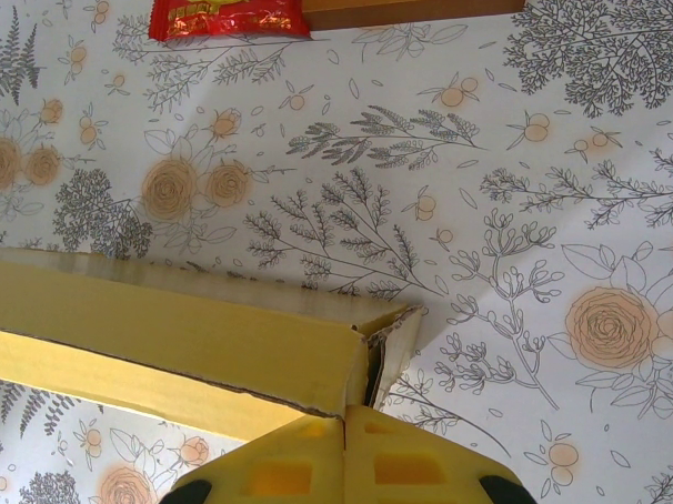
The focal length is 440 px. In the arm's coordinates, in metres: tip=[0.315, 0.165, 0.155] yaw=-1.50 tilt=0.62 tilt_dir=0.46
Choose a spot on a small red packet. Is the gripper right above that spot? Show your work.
Small red packet: at (178, 18)
Spot straight below the gripper: (411, 364)
Offset right in the image ~ -0.133 m
Offset up in the image ~ 0.212 m
Image right, in the arm's axes = (cos(yaw), sin(yaw)) = (cos(-1.50), sin(-1.50)) = (0.071, -0.997)
Image up, in the arm's axes = (-sin(yaw), cos(yaw)) = (0.997, 0.071)
Move = offset right * image right + offset up * image up = -0.133 * (0.071, -0.997) + 0.212 * (0.997, 0.071) = (0.202, 0.148) m
Goal = tip + move = (0.315, 0.165) + (0.202, 0.148) = (0.517, 0.313) m
Distance to move = sqrt(0.202**2 + 0.148**2) = 0.250 m
Lined up (within 0.02 m)? 0.250 >= 0.02, so no
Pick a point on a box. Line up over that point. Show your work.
Box: at (327, 14)
Spot straight below the gripper: (411, 364)
Offset right in the image ~ -0.037 m
Offset up in the image ~ 0.195 m
Image right, in the arm's axes = (cos(yaw), sin(yaw)) = (cos(-1.50), sin(-1.50)) = (0.071, -0.997)
Image up, in the arm's axes = (-sin(yaw), cos(yaw)) = (0.997, 0.071)
Move = offset right * image right + offset up * image up = -0.037 * (0.071, -0.997) + 0.195 * (0.997, 0.071) = (0.192, 0.051) m
Goal = tip + move = (0.315, 0.165) + (0.192, 0.051) = (0.507, 0.216) m
Distance to move = sqrt(0.192**2 + 0.051**2) = 0.199 m
Already lined up (within 0.02 m)? 0.199 >= 0.02, so no
